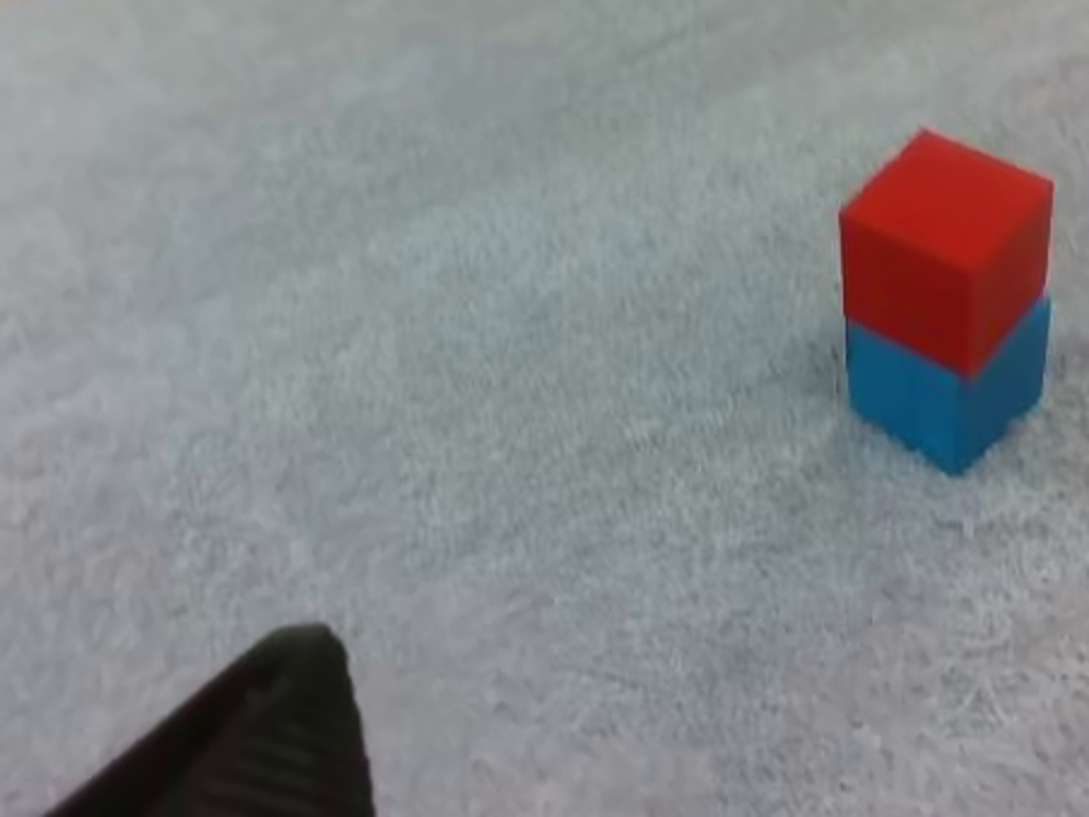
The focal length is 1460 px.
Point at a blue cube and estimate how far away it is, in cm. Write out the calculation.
Pixel: (940, 413)
Endpoints: (852, 403), (1041, 380)
Size in pixels = sqrt((1041 - 852)^2 + (403 - 380)^2) = 190 px
True size: about 5.3 cm
Depth = focal length * true size / size in pixels = 1460 * 5.3 / 190 = 40.7 cm
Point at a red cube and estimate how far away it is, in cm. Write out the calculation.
Pixel: (945, 232)
Endpoints: (898, 341), (988, 155)
Size in pixels = sqrt((988 - 898)^2 + (341 - 155)^2) = 207 px
True size: about 5.3 cm
Depth = focal length * true size / size in pixels = 1460 * 5.3 / 207 = 37.4 cm
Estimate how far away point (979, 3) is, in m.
0.56
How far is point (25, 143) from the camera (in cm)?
55.5
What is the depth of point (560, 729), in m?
0.36
